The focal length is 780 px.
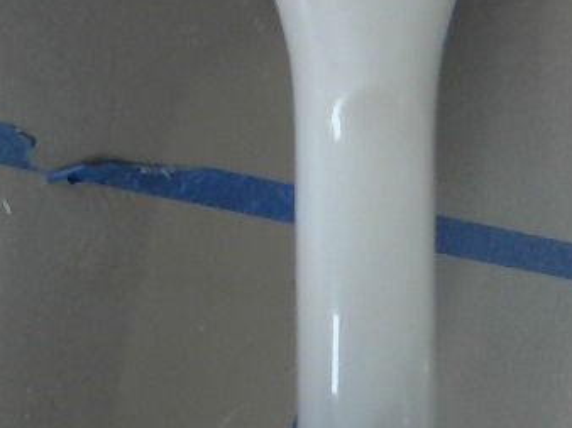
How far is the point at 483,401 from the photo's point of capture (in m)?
0.217

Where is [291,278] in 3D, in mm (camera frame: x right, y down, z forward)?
(2, 16, 200)

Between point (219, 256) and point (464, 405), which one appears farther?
point (464, 405)

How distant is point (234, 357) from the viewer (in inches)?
8.12

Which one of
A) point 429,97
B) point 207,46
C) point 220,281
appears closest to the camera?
point 429,97

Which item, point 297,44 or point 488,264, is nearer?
point 297,44

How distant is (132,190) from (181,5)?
4.5cm

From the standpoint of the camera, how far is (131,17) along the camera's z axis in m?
0.175

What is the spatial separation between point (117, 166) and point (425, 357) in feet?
0.301

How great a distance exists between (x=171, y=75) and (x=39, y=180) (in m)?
0.040

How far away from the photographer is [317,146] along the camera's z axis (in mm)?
125

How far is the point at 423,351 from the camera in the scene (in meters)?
0.128

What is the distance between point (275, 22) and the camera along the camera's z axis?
177mm

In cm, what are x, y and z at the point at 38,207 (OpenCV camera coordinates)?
(-5.9, -0.2, 18.8)

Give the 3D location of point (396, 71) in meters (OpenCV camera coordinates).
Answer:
(0.017, -0.022, 0.122)

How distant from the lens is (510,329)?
0.689 ft

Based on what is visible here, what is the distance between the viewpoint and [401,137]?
0.123 metres

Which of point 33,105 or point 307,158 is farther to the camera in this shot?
point 33,105

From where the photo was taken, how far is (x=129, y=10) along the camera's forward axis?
17.4 centimetres

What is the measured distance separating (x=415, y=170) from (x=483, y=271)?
8.7 cm

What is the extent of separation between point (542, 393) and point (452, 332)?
34 millimetres

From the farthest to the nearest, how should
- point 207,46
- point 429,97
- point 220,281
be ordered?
point 220,281, point 207,46, point 429,97

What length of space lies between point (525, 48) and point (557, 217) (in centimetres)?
4.5
